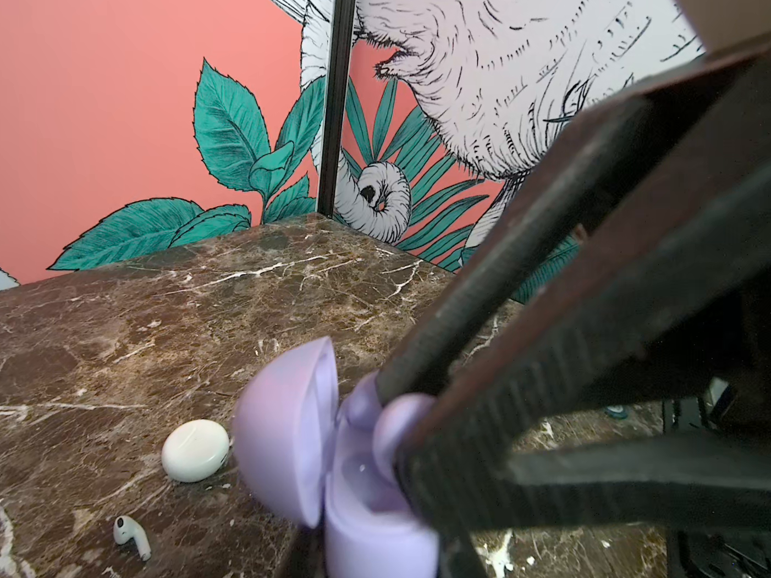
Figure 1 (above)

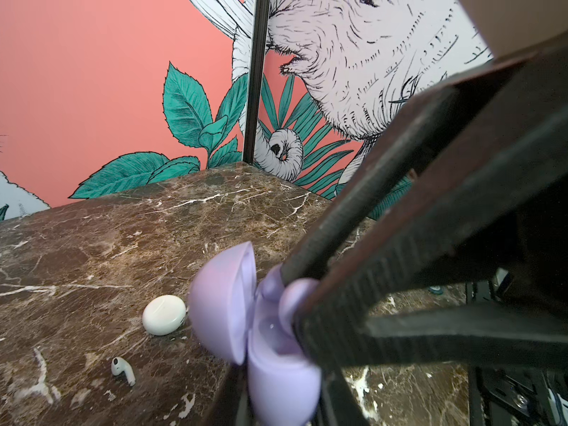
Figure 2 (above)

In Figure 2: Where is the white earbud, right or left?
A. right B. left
B.

